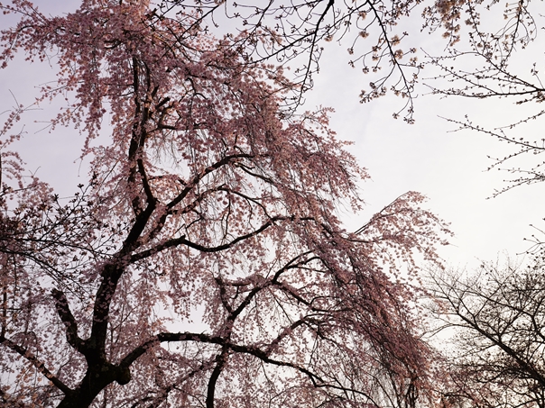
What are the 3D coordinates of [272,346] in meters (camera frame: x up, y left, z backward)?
(-2.63, -0.01, -7.96)

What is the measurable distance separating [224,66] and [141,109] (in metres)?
2.17

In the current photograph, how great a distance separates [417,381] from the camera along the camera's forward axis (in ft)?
19.5

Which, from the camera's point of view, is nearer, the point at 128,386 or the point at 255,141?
the point at 255,141

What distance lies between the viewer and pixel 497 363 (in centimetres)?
1002

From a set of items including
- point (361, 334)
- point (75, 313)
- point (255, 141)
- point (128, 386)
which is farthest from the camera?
point (128, 386)

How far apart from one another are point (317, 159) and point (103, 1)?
4.05m

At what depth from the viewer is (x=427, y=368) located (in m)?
6.63

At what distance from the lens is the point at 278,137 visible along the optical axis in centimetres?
524

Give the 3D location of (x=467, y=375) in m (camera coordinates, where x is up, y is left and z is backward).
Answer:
(-3.42, -3.89, -8.59)

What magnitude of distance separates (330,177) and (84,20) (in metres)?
4.19

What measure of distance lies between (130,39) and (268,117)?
2064 mm

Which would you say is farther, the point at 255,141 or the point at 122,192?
the point at 122,192

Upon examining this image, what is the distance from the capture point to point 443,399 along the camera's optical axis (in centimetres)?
893

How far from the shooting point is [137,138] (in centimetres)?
712

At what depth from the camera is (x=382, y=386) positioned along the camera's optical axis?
712 centimetres

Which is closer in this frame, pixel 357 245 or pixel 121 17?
pixel 121 17

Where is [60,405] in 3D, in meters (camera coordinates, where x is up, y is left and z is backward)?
(-2.95, 3.10, -6.27)

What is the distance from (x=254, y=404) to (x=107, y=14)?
782 cm

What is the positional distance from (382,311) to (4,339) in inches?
211

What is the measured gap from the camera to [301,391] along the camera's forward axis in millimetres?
9003

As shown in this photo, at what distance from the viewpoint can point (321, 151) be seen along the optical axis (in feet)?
23.0

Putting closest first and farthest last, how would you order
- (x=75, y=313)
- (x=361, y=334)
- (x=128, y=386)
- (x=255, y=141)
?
(x=255, y=141) → (x=361, y=334) → (x=75, y=313) → (x=128, y=386)
